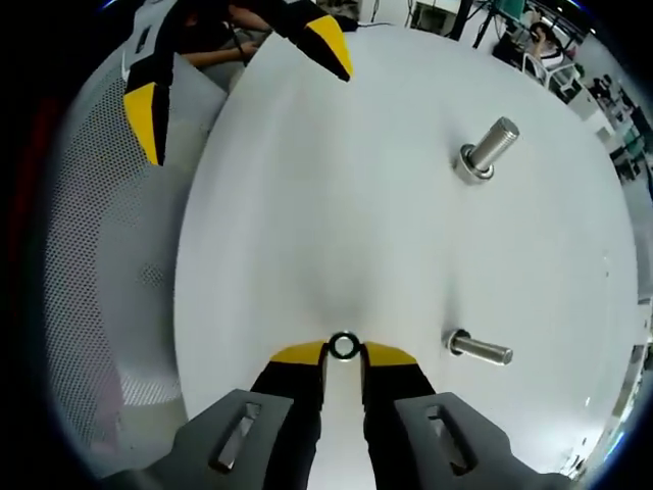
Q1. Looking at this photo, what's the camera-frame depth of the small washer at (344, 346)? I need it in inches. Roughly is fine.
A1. 5 inches

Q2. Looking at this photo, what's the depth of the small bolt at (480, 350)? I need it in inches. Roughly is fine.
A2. 4 inches

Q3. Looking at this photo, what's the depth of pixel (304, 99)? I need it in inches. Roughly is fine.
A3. 7 inches

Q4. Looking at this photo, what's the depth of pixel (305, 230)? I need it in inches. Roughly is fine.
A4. 6 inches

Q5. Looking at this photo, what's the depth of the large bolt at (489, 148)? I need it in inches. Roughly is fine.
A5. 4 inches

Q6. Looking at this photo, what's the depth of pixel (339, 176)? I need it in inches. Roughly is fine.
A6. 6 inches

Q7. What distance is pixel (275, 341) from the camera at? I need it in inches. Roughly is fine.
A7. 5 inches

